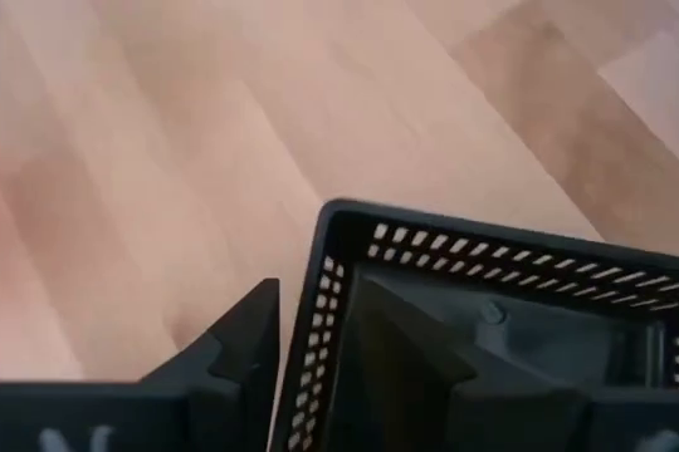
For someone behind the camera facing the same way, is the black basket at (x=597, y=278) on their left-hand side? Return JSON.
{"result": "no"}
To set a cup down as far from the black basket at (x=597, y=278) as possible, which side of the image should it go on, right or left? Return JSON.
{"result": "left"}
